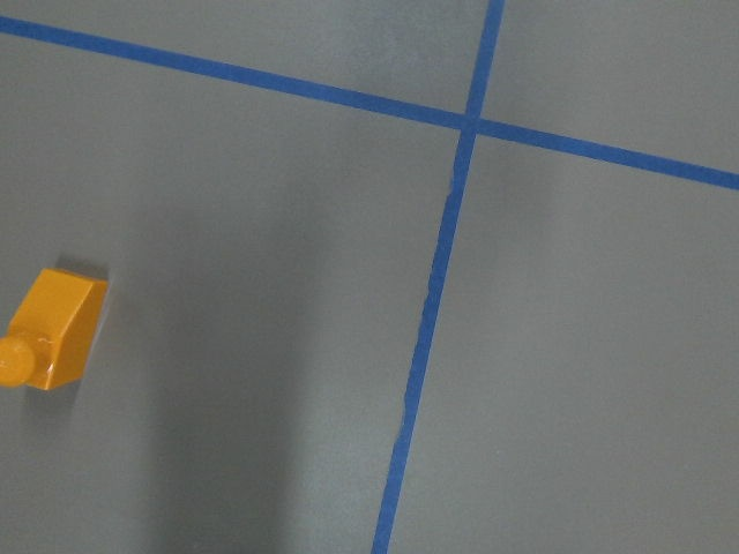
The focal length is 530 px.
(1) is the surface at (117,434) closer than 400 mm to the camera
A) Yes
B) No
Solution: A
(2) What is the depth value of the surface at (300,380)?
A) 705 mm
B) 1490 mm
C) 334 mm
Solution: C
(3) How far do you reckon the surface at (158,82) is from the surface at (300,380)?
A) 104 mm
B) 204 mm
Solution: B
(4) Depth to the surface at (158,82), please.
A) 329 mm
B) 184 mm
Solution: A
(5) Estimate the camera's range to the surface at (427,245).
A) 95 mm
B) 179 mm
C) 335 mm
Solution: C
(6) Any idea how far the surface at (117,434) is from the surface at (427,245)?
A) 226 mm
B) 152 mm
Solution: A
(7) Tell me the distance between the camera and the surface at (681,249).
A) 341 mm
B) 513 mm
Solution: A
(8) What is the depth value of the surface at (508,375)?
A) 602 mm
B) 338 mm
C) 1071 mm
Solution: B
